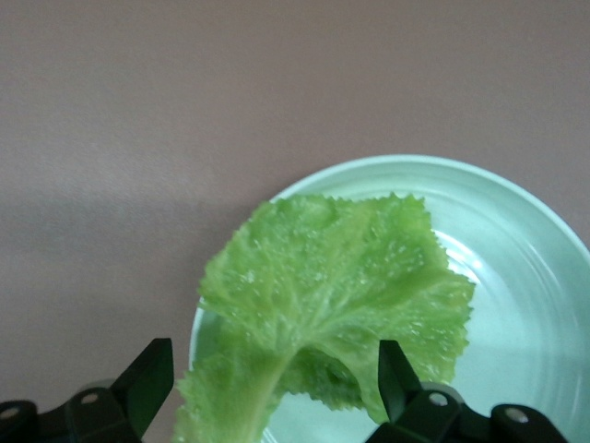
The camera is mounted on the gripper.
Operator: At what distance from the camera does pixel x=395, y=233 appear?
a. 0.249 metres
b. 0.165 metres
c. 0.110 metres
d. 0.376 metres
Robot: b.
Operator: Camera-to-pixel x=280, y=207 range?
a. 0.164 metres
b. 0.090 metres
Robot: a.
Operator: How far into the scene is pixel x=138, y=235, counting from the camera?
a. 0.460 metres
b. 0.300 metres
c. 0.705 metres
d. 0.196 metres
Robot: d.
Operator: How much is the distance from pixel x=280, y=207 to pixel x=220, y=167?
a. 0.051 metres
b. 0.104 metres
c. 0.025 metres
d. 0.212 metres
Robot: a.
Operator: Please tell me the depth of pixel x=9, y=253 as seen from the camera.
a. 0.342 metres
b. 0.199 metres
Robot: b.
